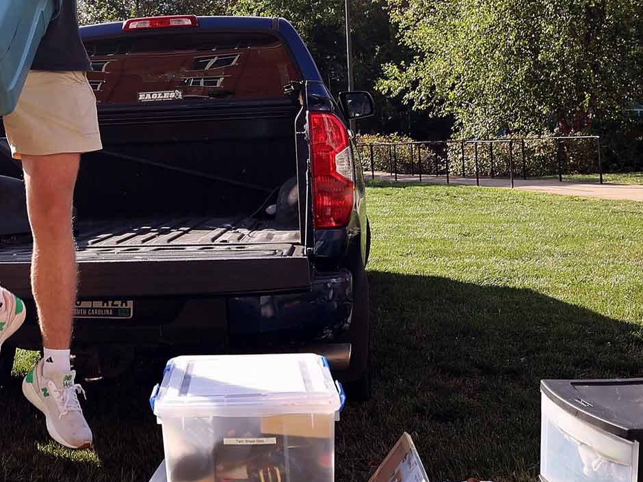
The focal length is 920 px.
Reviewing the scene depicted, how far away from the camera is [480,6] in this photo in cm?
2767

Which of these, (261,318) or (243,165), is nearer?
(261,318)

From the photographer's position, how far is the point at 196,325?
324 centimetres

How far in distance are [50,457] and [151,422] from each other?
1.69 feet

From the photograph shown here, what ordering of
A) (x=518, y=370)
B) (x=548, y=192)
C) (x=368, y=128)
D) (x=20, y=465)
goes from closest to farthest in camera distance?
(x=20, y=465) → (x=518, y=370) → (x=548, y=192) → (x=368, y=128)

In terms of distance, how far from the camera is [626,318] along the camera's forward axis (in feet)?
19.2

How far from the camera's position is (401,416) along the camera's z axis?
3845 millimetres

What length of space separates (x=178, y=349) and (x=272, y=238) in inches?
26.2

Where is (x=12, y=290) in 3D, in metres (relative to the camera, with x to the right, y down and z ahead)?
(-1.07, 0.17, 3.14)

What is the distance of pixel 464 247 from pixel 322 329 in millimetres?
6522

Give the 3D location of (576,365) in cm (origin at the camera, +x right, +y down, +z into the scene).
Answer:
(124, 61, 475)

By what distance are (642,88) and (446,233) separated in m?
18.9

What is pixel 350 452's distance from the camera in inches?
134

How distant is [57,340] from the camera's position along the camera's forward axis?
2946 millimetres

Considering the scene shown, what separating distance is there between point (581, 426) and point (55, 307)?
1.72m

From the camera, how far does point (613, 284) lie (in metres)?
7.09

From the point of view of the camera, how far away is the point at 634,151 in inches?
1098

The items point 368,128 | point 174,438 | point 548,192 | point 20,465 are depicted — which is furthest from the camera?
point 368,128

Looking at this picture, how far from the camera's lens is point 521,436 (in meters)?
3.55

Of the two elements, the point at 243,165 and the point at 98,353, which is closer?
the point at 98,353

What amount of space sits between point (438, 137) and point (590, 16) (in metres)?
13.8

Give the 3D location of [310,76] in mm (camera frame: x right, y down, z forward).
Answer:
(-54, -711, 3977)

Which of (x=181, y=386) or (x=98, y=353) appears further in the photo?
(x=98, y=353)
